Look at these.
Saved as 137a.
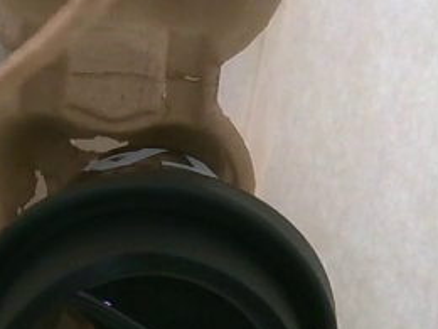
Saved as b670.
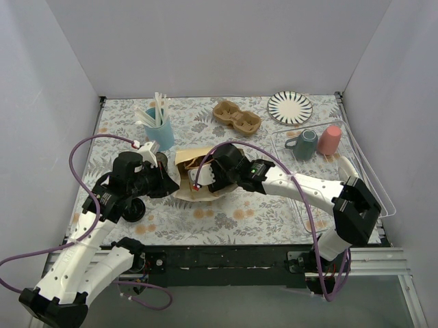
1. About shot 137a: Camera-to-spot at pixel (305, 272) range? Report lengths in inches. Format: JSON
{"value_in": 5.5}
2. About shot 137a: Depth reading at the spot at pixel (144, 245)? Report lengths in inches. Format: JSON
{"value_in": 4.9}
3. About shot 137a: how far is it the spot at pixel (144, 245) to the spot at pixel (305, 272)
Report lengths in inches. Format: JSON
{"value_in": 1.4}
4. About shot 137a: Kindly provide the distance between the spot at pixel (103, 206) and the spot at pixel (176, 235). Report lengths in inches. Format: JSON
{"value_in": 0.7}
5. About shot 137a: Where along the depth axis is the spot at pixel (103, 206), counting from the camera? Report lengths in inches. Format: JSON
{"value_in": 5.3}
